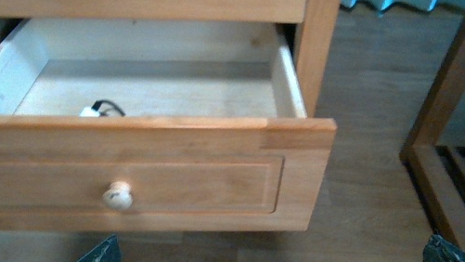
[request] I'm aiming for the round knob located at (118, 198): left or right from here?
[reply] left
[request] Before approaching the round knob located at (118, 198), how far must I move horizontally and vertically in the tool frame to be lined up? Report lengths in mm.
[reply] left 108 millimeters and down 117 millimeters
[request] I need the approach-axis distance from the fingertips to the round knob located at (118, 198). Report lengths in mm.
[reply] 181 millimeters
